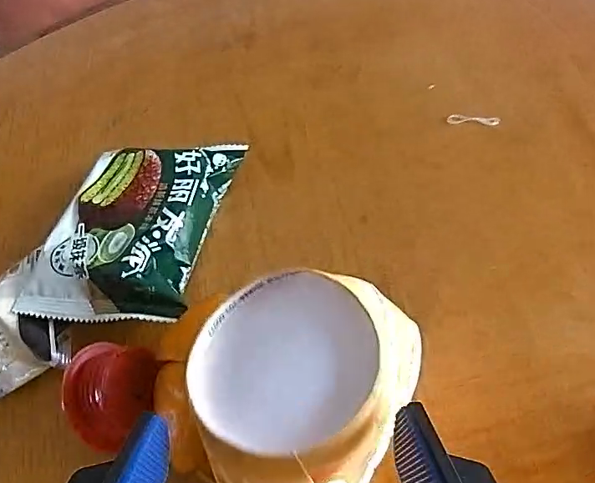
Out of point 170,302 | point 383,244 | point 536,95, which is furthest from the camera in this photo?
point 536,95

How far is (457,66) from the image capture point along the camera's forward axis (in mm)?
285

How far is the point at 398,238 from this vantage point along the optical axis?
0.750 feet

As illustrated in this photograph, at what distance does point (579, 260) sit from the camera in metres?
0.207

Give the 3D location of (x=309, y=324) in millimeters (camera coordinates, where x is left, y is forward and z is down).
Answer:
(-3, 125, 20)

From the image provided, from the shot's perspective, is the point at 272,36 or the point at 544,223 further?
the point at 272,36

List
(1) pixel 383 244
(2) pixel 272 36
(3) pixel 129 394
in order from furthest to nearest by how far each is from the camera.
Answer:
(2) pixel 272 36 → (1) pixel 383 244 → (3) pixel 129 394

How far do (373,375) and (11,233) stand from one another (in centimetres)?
25.5

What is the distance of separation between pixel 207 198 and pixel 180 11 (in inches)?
8.59

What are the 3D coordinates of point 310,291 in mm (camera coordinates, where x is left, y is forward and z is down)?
(-3, 130, 13)

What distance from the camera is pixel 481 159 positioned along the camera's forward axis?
0.245m

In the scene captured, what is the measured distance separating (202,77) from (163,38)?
0.232ft

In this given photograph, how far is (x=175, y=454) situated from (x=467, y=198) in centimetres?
17.0

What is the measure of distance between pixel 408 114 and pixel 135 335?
180mm

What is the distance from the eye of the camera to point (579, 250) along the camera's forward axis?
0.687ft

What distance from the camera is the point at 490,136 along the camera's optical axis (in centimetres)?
25.2

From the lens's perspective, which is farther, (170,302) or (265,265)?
(265,265)

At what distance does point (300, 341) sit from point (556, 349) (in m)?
0.126

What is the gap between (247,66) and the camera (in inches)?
12.39

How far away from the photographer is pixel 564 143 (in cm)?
24.3

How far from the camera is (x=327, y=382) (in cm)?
11.4

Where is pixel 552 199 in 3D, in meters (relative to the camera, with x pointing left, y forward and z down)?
(-0.123, 0.226, -0.022)

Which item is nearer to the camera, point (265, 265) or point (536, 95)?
point (265, 265)
